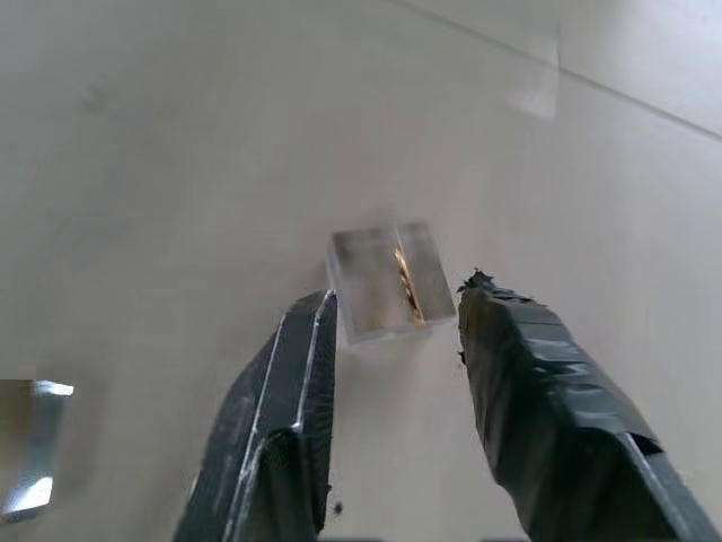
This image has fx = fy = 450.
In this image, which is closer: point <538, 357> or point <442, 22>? Point <538, 357>.
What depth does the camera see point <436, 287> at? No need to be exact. ~14 cm.
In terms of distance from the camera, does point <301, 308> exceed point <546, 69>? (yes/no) No.
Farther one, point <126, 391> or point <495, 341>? Point <126, 391>.
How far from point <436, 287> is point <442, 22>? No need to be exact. ~15 cm.
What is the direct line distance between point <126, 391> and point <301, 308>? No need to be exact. ~7 cm.
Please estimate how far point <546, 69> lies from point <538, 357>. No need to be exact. ~20 cm.
